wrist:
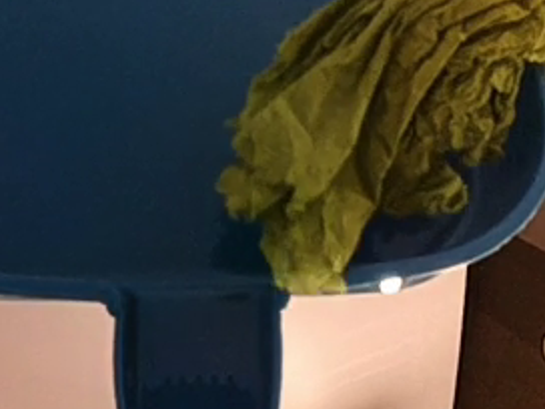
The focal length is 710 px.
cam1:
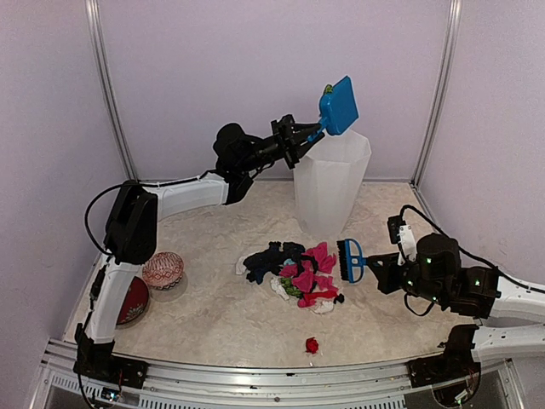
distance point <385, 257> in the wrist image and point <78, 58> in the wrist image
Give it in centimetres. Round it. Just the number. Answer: 6
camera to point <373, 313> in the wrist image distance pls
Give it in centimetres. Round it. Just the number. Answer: 84
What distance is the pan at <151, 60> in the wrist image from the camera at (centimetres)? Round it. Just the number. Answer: 13
